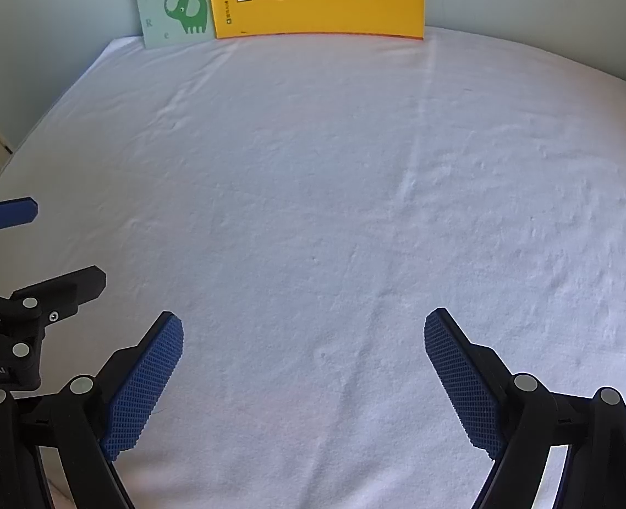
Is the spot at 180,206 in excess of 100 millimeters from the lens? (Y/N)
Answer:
Y.
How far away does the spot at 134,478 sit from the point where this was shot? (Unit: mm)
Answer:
181 millimeters.
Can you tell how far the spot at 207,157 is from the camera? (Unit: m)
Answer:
0.314 meters.
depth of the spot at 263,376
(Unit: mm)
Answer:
211 millimeters.
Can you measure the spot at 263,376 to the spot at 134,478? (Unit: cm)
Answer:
13.2 centimeters.
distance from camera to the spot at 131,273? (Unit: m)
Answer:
0.264 meters.
